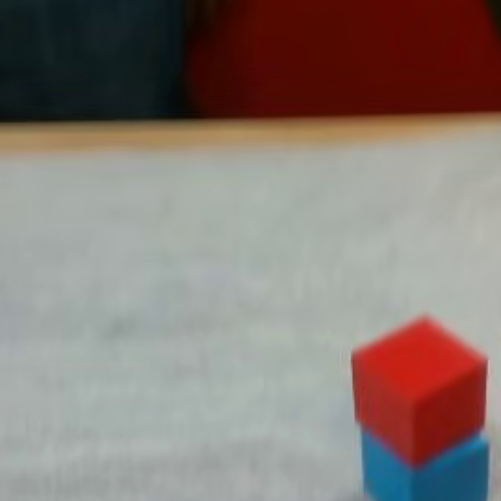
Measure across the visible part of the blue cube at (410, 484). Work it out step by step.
Real size ≈ 5.2 cm
Endpoints: (365, 483), (487, 487)
Size in pixels = sqrt((487 - 365)^2 + (487 - 483)^2) = 122 px
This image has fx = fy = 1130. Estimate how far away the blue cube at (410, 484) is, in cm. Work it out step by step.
Depth = focal length * real size / size in pixels = 1130 * 5.2 / 122 = 48.2 cm
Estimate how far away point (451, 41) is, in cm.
99.2
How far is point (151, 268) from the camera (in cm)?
63.8
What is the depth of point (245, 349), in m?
0.577
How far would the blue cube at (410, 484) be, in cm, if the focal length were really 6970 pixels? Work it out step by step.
Depth = focal length * real size / size in pixels = 6970 * 5.2 / 122 = 297.1 cm
